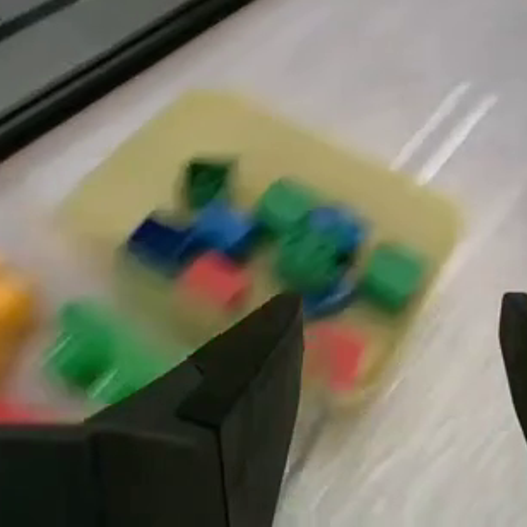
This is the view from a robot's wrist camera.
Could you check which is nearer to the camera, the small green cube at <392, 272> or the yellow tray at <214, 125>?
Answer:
small green cube
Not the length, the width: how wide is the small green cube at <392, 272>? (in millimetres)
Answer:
32
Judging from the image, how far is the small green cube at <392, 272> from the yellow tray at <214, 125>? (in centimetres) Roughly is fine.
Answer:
18
